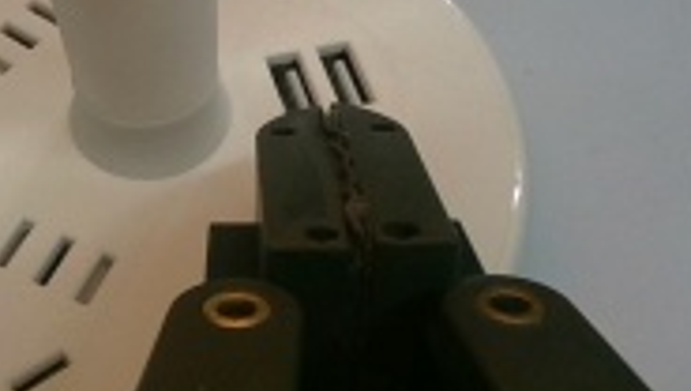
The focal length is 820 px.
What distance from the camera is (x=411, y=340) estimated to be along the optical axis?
0.261 feet

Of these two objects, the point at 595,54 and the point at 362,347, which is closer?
the point at 362,347

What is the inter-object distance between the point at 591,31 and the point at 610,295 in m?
0.063

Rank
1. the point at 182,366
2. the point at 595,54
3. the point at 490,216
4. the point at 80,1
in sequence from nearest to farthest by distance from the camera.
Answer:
the point at 182,366 → the point at 80,1 → the point at 490,216 → the point at 595,54

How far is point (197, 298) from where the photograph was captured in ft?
0.240

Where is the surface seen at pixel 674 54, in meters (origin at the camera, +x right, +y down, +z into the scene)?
(0.070, -0.031, 0.183)

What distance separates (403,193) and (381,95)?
4.8 cm

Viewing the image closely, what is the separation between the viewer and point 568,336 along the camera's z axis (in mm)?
70

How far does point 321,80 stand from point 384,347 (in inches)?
2.39

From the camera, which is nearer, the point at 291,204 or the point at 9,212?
the point at 291,204

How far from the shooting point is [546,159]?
164mm

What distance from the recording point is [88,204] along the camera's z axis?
11.3 cm

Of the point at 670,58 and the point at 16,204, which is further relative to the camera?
the point at 670,58

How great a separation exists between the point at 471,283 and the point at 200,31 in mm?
49

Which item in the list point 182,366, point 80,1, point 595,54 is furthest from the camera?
point 595,54

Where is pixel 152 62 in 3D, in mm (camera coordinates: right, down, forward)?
(-25, -17, 101)

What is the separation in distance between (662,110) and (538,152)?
30 mm

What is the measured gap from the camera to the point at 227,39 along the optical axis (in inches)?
5.20

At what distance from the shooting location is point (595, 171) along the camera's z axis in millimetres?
164

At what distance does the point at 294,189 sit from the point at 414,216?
0.013 m

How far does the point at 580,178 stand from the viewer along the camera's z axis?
6.41 inches

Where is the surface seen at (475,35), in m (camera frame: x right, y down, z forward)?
(0.021, -0.027, 0.140)

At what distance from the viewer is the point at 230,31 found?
133 mm
